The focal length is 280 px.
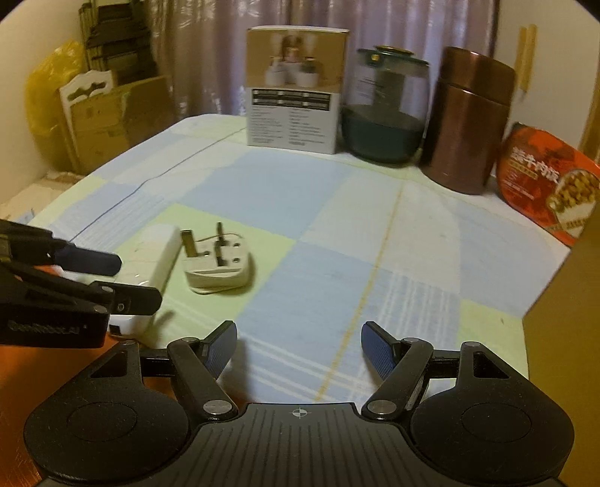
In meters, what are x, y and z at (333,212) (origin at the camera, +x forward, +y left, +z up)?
(0.281, -0.036, 0.048)

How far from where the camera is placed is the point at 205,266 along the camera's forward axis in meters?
0.192

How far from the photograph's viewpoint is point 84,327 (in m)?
0.097

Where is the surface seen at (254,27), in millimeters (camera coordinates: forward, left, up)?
(281, 58, 313)

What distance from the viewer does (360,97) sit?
32.1 centimetres

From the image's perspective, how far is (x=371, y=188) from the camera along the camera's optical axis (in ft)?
1.047

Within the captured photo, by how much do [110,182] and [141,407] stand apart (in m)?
0.382

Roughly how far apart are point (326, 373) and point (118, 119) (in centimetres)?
107.7

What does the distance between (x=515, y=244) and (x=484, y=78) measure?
0.207 meters

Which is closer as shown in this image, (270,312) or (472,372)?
(472,372)

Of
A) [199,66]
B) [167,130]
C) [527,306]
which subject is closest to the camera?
[527,306]

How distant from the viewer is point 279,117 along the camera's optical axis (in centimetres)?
36.1

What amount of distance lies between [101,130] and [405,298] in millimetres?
1178

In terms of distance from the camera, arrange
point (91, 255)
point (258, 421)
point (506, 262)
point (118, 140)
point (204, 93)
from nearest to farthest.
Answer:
point (258, 421)
point (91, 255)
point (506, 262)
point (118, 140)
point (204, 93)

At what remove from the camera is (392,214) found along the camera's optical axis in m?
0.283

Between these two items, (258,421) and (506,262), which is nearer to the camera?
(258,421)

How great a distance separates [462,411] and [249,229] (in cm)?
23.0

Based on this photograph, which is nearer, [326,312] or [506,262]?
[326,312]

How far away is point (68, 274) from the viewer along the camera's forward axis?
0.656ft

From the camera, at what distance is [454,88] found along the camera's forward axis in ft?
0.877

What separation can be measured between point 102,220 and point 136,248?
10.9 cm

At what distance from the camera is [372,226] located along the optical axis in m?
0.266

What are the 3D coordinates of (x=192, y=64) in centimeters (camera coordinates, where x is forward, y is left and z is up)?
(123.3, 59.7, 110.7)
